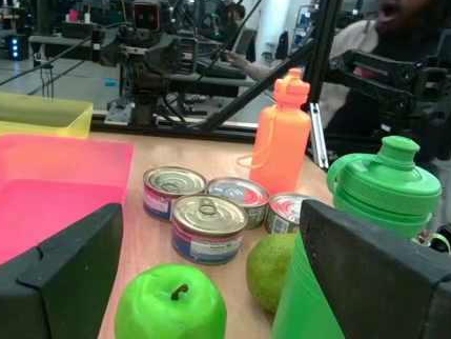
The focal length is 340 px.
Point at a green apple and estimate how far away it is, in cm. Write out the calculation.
Pixel: (170, 305)
Edges: (120, 301), (223, 301)
Apparent size = 223 − 120 = 103 px
True size ≈ 6.9 cm
Depth = focal length × true size ÷ apparent size = 340 × 6.9 ÷ 103 = 22.8 cm
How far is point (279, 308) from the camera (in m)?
0.227
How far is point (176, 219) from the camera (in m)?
0.370
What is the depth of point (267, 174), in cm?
48.9
